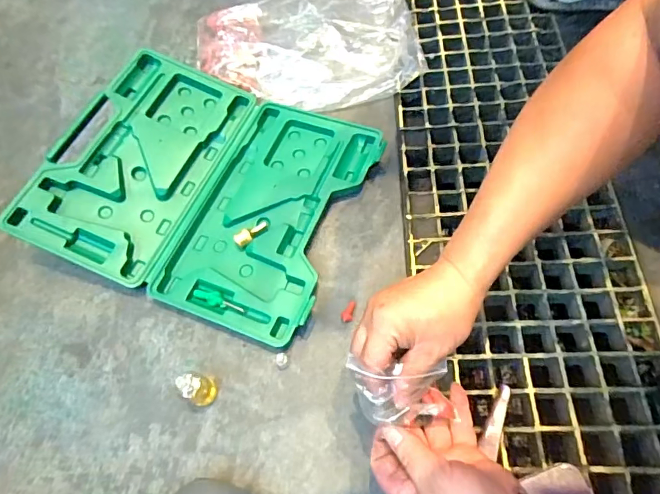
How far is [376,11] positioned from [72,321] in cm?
68.6

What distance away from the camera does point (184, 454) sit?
492 millimetres

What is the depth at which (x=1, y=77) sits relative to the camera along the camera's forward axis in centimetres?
79.1

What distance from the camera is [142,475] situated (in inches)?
19.27

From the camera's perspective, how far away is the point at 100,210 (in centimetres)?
60.8

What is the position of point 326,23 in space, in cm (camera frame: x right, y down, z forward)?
(-0.5, -37.1, 72.9)

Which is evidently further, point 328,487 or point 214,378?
point 214,378

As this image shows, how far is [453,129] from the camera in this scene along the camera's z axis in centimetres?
65.2

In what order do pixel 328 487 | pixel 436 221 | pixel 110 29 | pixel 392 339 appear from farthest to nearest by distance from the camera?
1. pixel 110 29
2. pixel 436 221
3. pixel 328 487
4. pixel 392 339

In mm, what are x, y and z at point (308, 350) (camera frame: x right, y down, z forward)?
(-24, 121, 525)

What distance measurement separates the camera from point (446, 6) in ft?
2.520

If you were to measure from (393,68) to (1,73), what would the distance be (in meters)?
0.683

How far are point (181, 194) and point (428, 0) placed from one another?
21.82 inches

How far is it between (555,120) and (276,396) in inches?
15.49

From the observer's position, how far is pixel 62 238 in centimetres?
57.6

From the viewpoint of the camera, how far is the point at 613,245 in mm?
545

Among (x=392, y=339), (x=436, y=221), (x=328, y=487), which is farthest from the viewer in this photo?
(x=436, y=221)

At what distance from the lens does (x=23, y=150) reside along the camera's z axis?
72.7 centimetres

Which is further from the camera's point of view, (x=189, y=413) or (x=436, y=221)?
(x=436, y=221)

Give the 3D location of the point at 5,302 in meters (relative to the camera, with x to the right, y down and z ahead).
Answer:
(-0.425, 0.073, 0.603)

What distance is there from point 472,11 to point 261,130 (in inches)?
17.19

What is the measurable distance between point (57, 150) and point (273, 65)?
330 millimetres
